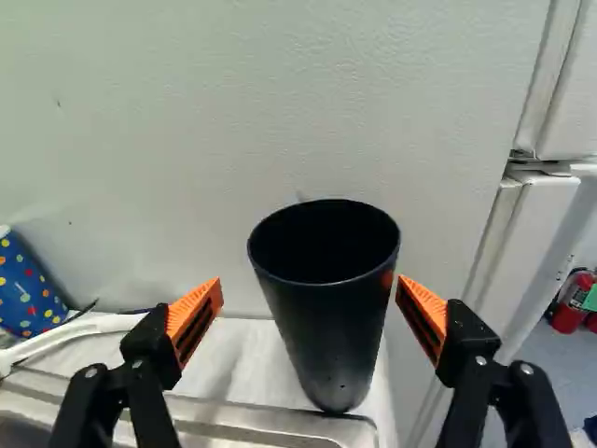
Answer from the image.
Between pixel (417, 161) and the black cup near (326, 307), the one that comes first in depth is the black cup near (326, 307).
Pixel (383, 199) sits 0.185m from the camera.
The photo places pixel (222, 166) at a depth of 0.190m.
The distance from the camera to pixel (229, 178) comes out to 0.195m.
Pixel (552, 158) appears at a camera distance of 0.152m.
Pixel (552, 158) and the black cup near (326, 307) are 0.191m apart.
Seen from the camera, pixel (563, 248) lies at a depth of 0.190m.
The range from the camera to pixel (429, 254) is 0.206m.
